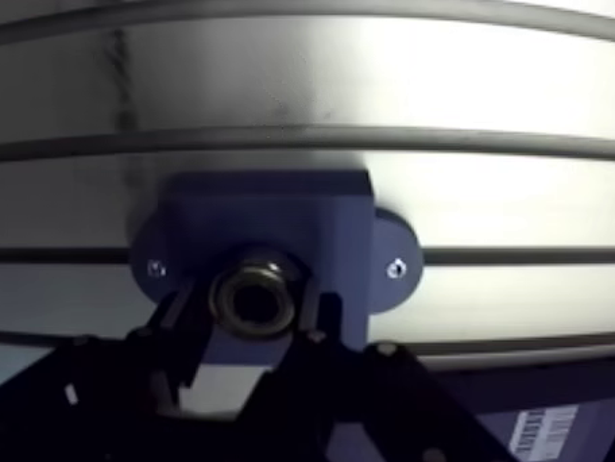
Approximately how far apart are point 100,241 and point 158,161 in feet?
0.153

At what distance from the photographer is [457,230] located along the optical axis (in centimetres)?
20.2

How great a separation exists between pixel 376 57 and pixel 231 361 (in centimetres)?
12.9

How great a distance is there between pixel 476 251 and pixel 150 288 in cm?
13.9

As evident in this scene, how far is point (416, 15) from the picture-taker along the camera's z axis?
0.555 ft

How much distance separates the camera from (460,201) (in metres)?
0.197

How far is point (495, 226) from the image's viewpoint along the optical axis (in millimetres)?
201

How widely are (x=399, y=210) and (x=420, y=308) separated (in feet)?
0.160

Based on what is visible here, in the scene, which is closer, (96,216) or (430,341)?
(96,216)

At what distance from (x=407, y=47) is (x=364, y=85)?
0.021 meters

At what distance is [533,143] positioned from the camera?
0.190 metres

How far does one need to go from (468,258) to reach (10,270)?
0.213 metres

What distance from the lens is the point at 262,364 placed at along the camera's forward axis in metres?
0.202

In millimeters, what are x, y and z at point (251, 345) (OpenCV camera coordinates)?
(-22, 44, 198)

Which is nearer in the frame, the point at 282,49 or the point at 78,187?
the point at 282,49

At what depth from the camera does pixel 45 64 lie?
176 mm

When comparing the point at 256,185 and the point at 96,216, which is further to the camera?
the point at 96,216

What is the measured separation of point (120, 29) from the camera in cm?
17.1

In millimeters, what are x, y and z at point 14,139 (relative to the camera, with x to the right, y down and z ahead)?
(-124, -39, 190)

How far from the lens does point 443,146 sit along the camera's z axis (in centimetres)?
19.2

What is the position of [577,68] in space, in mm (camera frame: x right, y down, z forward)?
(101, -63, 170)
